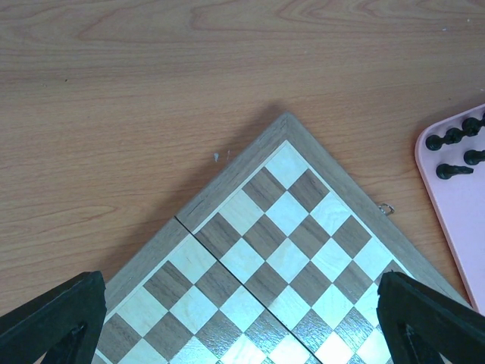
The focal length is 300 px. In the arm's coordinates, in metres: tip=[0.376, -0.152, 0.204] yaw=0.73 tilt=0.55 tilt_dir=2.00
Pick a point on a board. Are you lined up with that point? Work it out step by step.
Board: pixel (263, 273)
Going straight down, the gripper lands at: (208, 239)
Gap right in the image: about 0.050 m
Gap up in the image: about -0.030 m
Image right, in the arm's axes = (cos(yaw), sin(yaw)) = (cos(0.73), sin(0.73)) = (0.745, 0.667)
Image up, in the arm's axes = (-sin(yaw), cos(yaw)) = (-0.667, 0.745)
Move = gap right * image right + gap up * image up = 0.050 * (0.745, 0.667) + (-0.030) * (-0.667, 0.745) = (0.057, 0.011) m
New position = tip + move = (0.376, -0.152) + (0.057, 0.011) = (0.433, -0.141) m
Length of the move = sqrt(0.057^2 + 0.011^2) = 0.058 m
Lined up (within 0.02 m)? 0.058 >= 0.02, so no
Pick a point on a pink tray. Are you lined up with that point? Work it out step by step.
Pink tray: pixel (457, 196)
Going straight down, the gripper lands at: (208, 239)
Gap right in the image: about 0.277 m
Gap up in the image: about 0.041 m
Image right, in the arm's axes = (cos(yaw), sin(yaw)) = (cos(0.73), sin(0.73)) = (0.745, 0.667)
Image up, in the arm's axes = (-sin(yaw), cos(yaw)) = (-0.667, 0.745)
Move = gap right * image right + gap up * image up = 0.277 * (0.745, 0.667) + 0.041 * (-0.667, 0.745) = (0.179, 0.215) m
New position = tip + move = (0.376, -0.152) + (0.179, 0.215) = (0.555, 0.063) m
Length of the move = sqrt(0.179^2 + 0.215^2) = 0.280 m
Lined up (within 0.02 m)? 0.280 >= 0.02, so no
